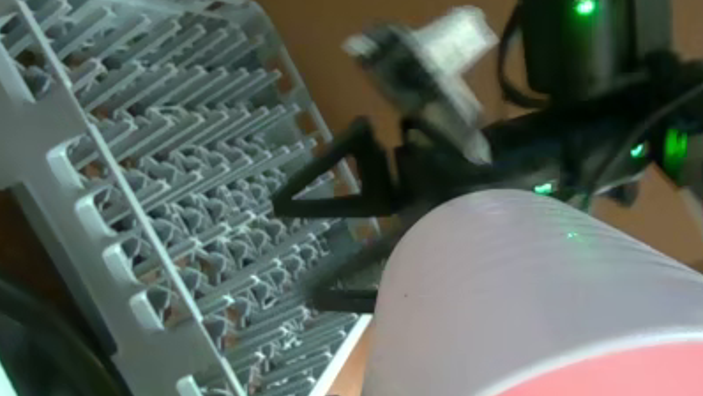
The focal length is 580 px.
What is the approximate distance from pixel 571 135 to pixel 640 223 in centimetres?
66.7

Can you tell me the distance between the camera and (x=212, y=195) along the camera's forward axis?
67.3 centimetres

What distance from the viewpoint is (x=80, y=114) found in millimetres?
405

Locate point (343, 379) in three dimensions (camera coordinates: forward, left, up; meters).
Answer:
(0.769, 0.010, -0.246)

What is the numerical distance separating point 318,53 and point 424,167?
77.3 centimetres

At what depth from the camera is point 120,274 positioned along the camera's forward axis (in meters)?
0.418

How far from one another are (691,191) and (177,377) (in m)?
0.359

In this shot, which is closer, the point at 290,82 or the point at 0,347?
the point at 0,347

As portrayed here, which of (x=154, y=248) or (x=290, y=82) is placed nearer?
(x=154, y=248)

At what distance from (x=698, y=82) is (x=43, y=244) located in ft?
1.455

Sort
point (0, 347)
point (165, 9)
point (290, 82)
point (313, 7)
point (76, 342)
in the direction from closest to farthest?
point (0, 347) < point (76, 342) < point (165, 9) < point (290, 82) < point (313, 7)

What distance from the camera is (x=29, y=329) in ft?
1.315

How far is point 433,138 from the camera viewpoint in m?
0.295

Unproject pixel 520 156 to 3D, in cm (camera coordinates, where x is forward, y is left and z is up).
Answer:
(30.1, -8.9, 2.2)

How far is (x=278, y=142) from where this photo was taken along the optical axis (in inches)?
33.78

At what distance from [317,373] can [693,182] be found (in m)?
0.442

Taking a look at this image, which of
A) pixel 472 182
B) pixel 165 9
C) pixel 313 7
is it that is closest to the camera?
pixel 472 182

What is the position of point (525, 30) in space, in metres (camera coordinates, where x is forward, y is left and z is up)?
(0.299, -0.090, 0.086)

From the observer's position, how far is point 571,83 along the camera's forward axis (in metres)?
0.296

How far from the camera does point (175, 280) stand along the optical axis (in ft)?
1.338

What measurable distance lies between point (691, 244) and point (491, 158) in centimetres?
72.8

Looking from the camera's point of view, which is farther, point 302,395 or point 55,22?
point 302,395

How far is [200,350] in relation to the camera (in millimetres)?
412
